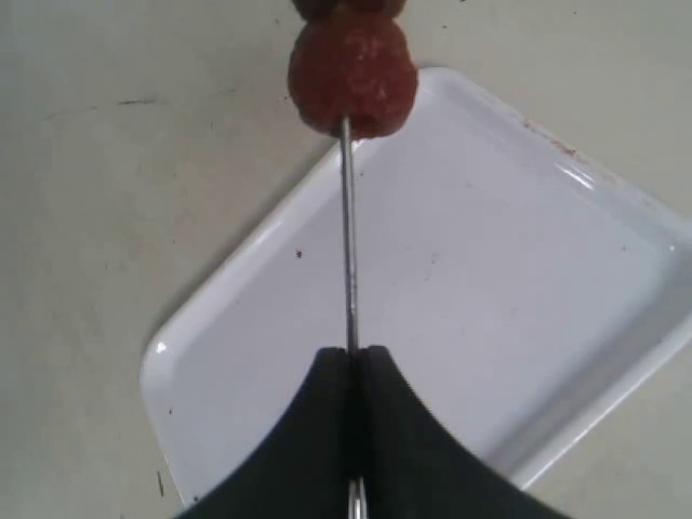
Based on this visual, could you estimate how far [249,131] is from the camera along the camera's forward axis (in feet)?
1.23

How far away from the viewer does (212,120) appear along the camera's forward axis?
1.310 ft

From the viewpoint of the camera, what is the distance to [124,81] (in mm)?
477

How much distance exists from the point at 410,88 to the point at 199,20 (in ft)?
1.33

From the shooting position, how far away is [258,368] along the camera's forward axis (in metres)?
0.30

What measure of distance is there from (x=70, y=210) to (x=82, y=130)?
8.2 cm

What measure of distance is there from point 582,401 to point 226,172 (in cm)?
26.2

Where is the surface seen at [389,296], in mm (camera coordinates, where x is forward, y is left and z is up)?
(273, -24, -30)

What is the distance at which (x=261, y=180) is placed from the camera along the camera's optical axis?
352 mm

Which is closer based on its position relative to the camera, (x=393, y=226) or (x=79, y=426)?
(x=393, y=226)

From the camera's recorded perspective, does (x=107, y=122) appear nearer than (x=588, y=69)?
No

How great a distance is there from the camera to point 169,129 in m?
0.42

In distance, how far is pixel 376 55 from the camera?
10.3 centimetres

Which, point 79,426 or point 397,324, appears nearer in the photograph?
point 397,324

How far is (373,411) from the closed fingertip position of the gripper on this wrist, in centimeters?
3.2

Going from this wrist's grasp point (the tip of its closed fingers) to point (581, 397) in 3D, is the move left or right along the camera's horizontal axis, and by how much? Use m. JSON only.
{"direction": "right", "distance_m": 0.093}

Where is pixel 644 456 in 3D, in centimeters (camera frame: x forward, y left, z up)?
(20.1, -11.3, -8.2)

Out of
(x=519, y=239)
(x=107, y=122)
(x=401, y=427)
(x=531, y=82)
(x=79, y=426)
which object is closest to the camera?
(x=401, y=427)

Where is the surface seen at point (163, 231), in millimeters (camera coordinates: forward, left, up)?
(381, 128, 4)

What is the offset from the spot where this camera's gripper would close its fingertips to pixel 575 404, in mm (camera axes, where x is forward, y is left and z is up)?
(93, -90, -32)

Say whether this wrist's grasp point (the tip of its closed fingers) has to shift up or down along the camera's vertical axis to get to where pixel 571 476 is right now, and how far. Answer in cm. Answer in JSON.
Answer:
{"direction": "down", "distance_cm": 5.9}

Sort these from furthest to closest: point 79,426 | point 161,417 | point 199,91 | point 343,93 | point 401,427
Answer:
point 199,91 > point 79,426 > point 161,417 > point 343,93 > point 401,427

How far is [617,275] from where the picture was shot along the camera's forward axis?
8.91 inches

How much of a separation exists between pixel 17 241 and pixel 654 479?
49.1 cm

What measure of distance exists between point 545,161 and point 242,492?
0.756 feet

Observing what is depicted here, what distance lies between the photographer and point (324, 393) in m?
0.09

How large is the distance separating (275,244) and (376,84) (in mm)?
224
